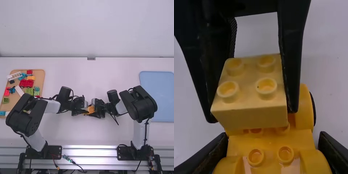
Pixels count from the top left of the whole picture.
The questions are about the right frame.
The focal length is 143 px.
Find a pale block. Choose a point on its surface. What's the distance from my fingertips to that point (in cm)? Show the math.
Where the fingertips would meet: at (274, 140), depth ~ 9.5 cm
Pale block: at (252, 115), depth ~ 6.4 cm
Ahead = object depth - fingertip depth = 6.4 - 9.5 = -3.1 cm
Right of the fingertips ~ -1.0 cm
Down from the fingertips ~ -2.3 cm
Distance = sqrt(ahead**2 + right**2 + down**2) = sqrt((-3.1)**2 + (-1.0)**2 + (-2.3)**2) = 4.0 cm
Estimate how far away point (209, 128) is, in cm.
11.7
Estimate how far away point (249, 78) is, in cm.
7.1
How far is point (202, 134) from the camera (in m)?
0.114
